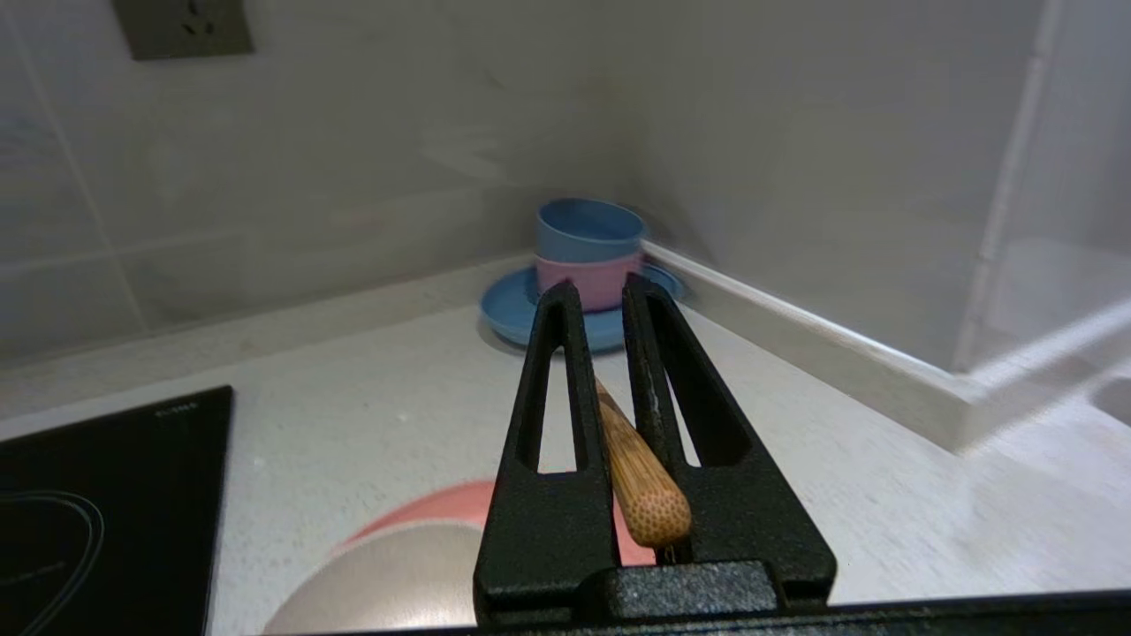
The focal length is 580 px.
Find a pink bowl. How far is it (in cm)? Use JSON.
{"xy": [598, 276], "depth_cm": 50.8}
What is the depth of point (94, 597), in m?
0.297
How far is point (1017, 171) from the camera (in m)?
0.298
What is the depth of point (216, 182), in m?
0.494
